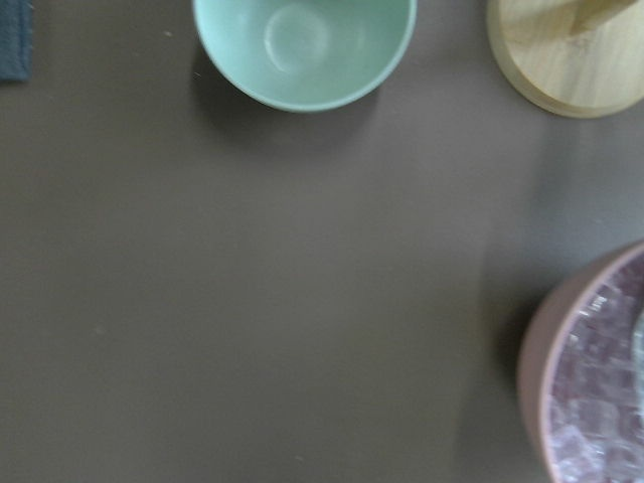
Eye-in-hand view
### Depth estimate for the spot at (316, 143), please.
~13.4 in

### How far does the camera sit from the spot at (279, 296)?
~13.3 in

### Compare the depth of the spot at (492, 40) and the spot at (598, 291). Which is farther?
the spot at (492, 40)

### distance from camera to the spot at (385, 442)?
~13.4 in

